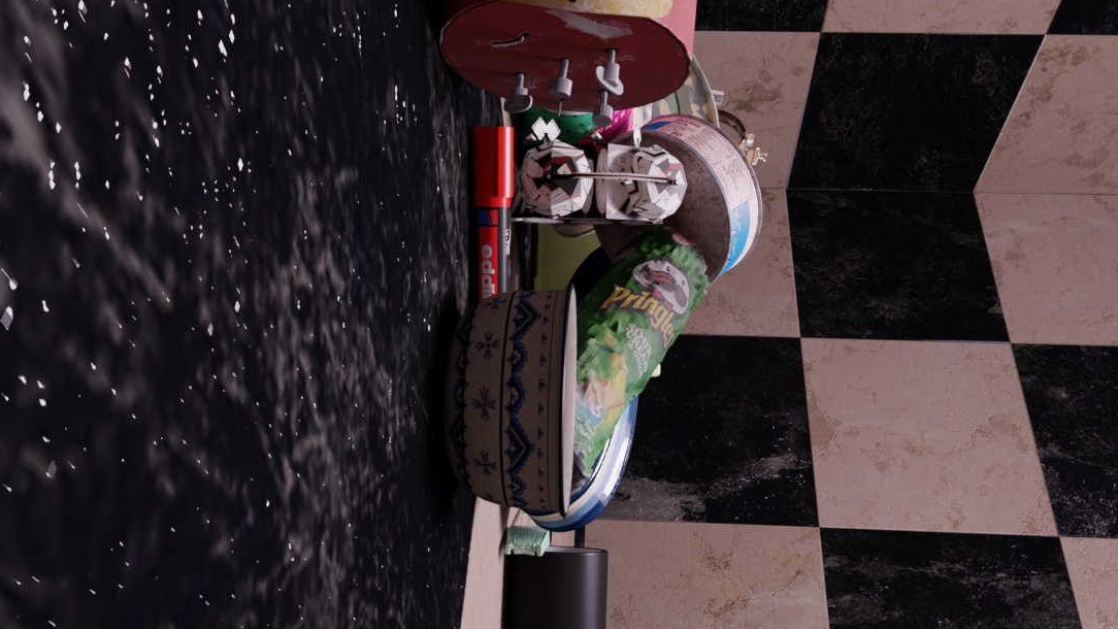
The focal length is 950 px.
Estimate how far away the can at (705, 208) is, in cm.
71.3
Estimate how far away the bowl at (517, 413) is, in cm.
47.0
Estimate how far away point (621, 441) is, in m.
0.703
